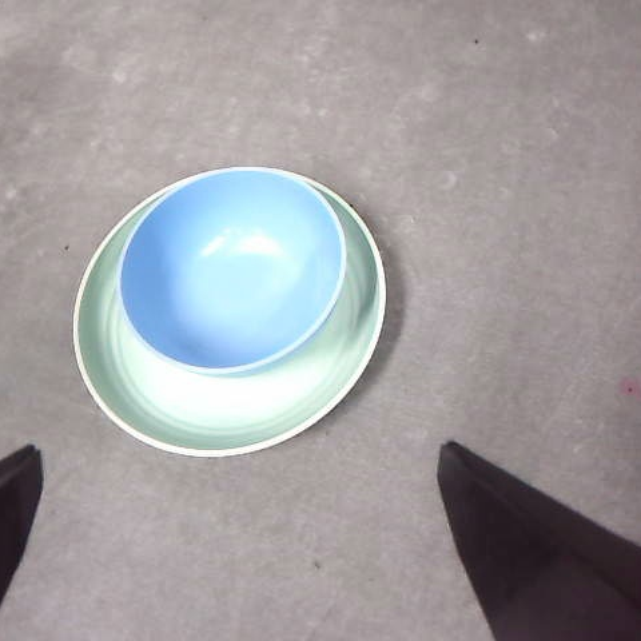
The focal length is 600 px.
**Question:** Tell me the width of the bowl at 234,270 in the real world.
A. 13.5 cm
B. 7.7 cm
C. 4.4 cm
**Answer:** A

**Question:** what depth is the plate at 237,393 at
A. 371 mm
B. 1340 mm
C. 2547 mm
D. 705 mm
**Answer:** A

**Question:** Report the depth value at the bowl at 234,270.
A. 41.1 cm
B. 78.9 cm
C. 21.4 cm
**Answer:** A

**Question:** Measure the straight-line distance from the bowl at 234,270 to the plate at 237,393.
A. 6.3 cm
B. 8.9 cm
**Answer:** B

